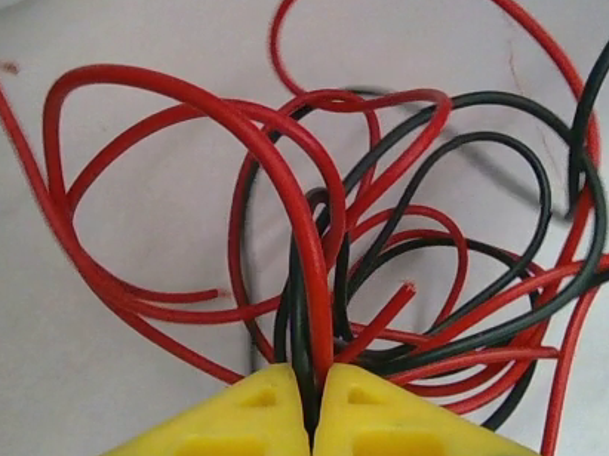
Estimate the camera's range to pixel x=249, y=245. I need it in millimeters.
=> 198mm
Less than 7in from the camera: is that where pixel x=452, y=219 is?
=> no
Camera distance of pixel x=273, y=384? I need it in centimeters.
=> 8.6cm
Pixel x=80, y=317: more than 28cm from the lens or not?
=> no
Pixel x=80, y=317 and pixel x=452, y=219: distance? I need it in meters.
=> 0.135m
